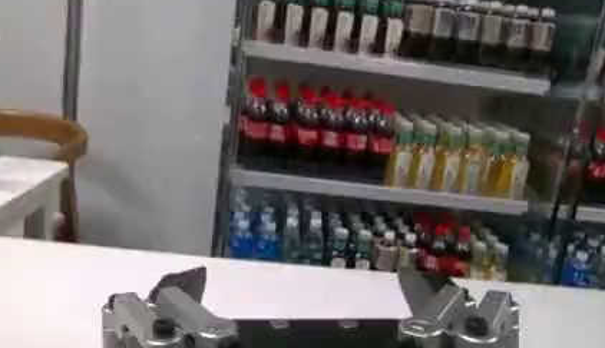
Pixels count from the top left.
For pixel <244, 234> versus pixel <273, 301>, closer to the camera is pixel <273, 301>.
From where the picture was taken, pixel <423, 66> is about 133 centimeters away.
The estimated depth of pixel <0, 165> from the camera is 88 centimeters.
